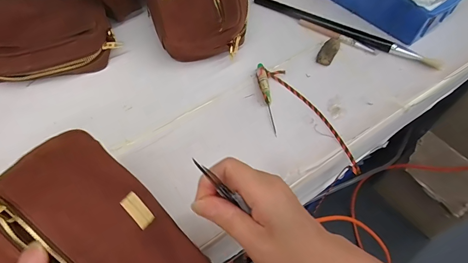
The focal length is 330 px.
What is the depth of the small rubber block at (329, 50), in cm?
48.6
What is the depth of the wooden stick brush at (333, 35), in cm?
50.7
